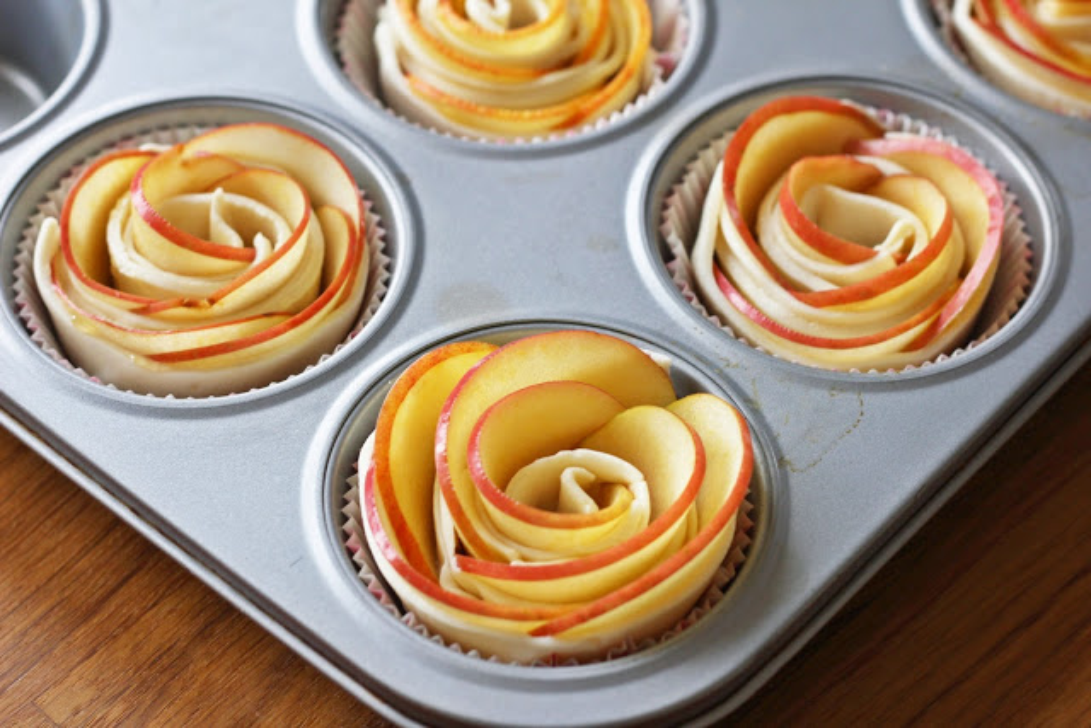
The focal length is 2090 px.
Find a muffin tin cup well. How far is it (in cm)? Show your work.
Location: (897, 111)
Edge pixels: (634, 176), (1057, 227)
Apparent size = sqrt((1057 - 634)^2 + (227 - 176)^2) = 426 px
True size ≈ 8.0 cm
Depth = focal length * true size / apparent size = 2090 * 8.0 / 426 = 39.2 cm
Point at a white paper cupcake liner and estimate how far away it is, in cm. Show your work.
Location: (614, 652)
Edge pixels: (358, 573), (723, 597)
Apparent size = sqrt((723 - 358)^2 + (597 - 573)^2) = 366 px
True size ≈ 5.9 cm
Depth = focal length * true size / apparent size = 2090 * 5.9 / 366 = 33.7 cm
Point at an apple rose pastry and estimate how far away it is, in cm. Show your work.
Location: (551, 495)
Edge pixels: (363, 495), (745, 491)
Apparent size = sqrt((745 - 363)^2 + (495 - 491)^2) = 382 px
True size ≈ 6.1 cm
Depth = focal length * true size / apparent size = 2090 * 6.1 / 382 = 33.4 cm
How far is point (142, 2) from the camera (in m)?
0.42
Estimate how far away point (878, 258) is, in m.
0.37
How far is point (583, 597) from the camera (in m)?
0.32
